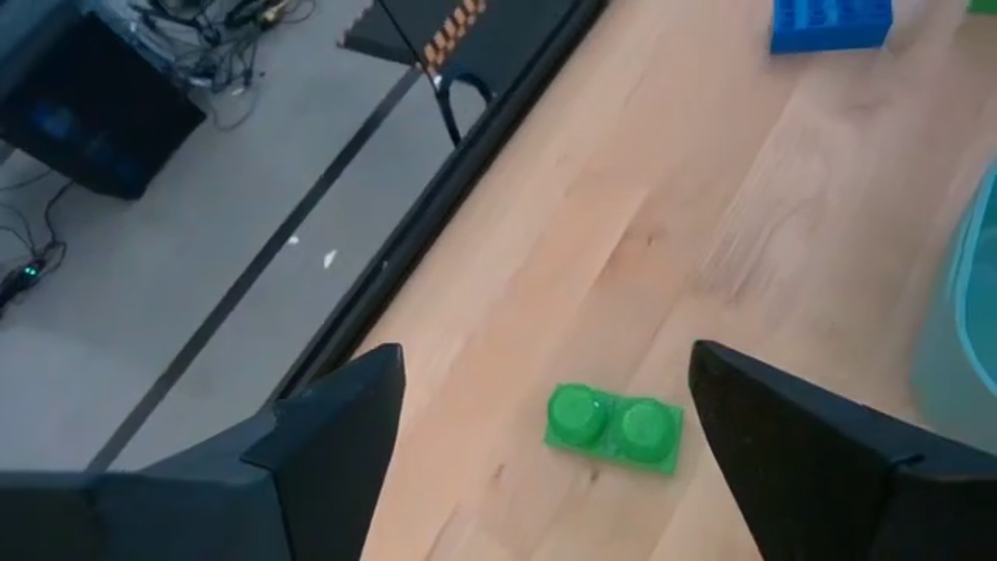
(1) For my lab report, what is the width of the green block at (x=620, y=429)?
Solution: 3.0 cm
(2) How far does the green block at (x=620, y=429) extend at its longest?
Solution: 6.0 cm
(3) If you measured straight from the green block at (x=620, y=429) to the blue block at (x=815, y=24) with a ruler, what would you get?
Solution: 28.0 cm
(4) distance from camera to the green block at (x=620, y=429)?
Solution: 22.3 cm
